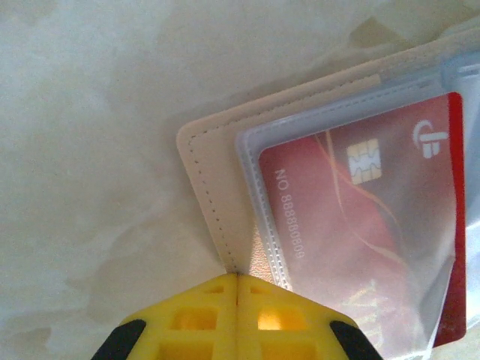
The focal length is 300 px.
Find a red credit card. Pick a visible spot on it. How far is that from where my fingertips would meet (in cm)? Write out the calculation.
Where the fingertips would meet: pixel (237, 290), depth: about 9.4 cm
Red credit card: pixel (365, 193), depth: about 7.9 cm
Forward = object depth - fingertip depth = 7.9 - 9.4 = -1.5 cm
Right of the fingertips: about 3.4 cm
Down from the fingertips: about -3.1 cm
Total distance = sqrt(forward^2 + right^2 + down^2) = sqrt((-1.5)^2 + 3.4^2 + (-3.1)^2) = 4.8 cm
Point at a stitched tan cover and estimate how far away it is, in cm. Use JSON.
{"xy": [205, 140], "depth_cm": 8.1}
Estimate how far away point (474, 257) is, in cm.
10.2
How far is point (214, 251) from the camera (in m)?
0.092
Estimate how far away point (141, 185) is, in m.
0.082
